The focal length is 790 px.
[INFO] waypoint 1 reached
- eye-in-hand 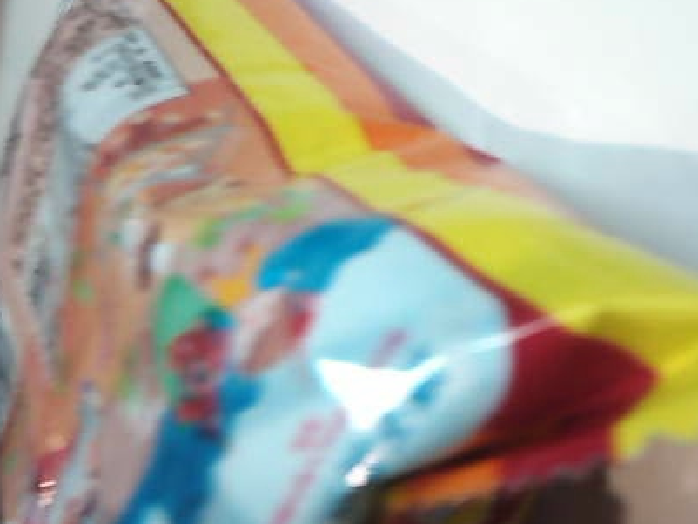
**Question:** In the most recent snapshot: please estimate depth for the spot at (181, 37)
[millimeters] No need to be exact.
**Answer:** 132 mm

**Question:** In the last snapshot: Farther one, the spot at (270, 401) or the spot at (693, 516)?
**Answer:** The spot at (693, 516)

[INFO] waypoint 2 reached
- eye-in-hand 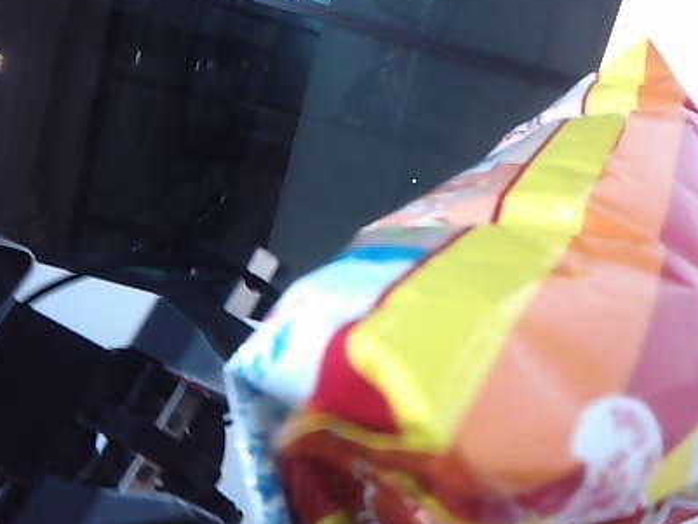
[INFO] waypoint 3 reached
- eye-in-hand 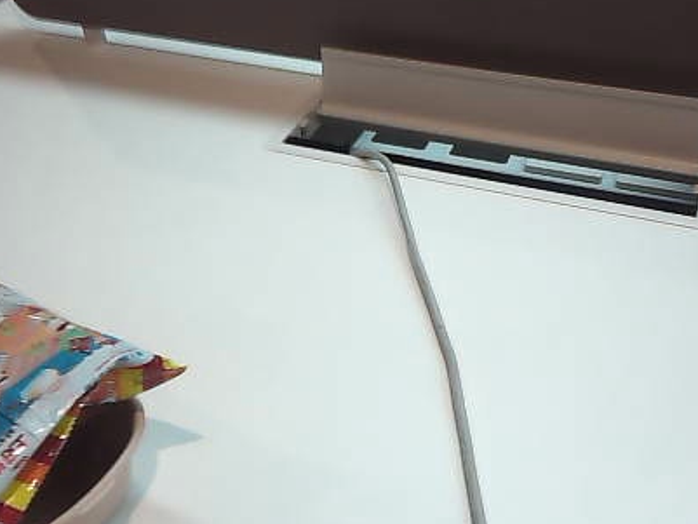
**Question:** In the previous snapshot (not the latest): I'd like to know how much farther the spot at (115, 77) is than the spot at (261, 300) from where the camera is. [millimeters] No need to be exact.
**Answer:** 2745 mm

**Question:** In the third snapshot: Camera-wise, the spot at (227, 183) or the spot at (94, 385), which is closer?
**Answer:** The spot at (94, 385)

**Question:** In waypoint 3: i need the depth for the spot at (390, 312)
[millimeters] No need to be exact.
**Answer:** 555 mm

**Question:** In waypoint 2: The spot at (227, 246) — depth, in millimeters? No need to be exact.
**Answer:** 3244 mm

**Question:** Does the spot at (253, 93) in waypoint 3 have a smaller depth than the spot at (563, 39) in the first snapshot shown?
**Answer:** No

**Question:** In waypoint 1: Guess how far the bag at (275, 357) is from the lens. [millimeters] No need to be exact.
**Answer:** 72 mm

